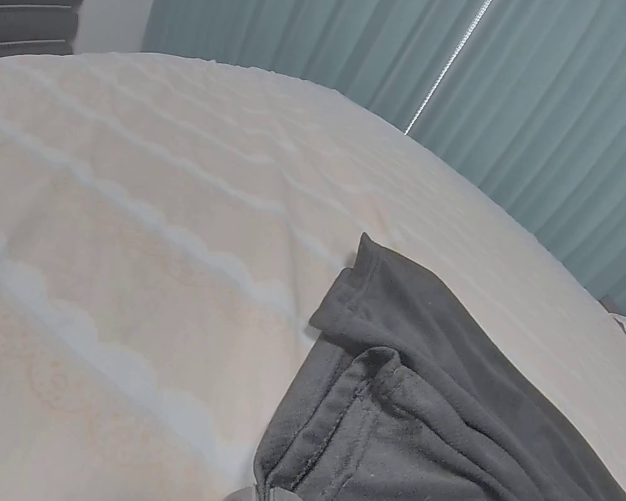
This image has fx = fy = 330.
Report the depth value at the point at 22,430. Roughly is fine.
6 centimeters

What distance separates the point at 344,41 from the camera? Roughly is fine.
152 centimeters

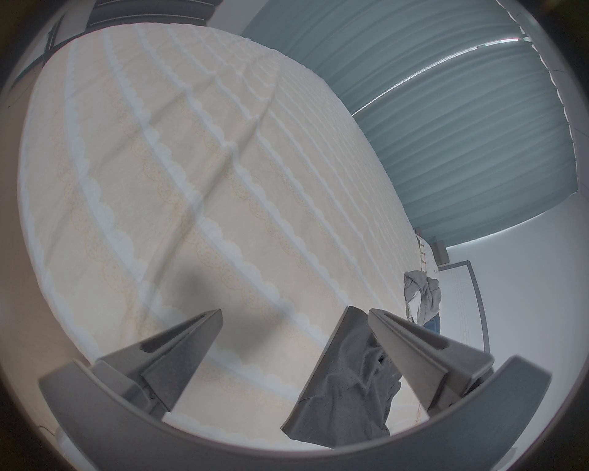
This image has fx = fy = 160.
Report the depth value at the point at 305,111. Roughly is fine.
37 centimeters

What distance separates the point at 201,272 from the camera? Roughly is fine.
12 centimeters

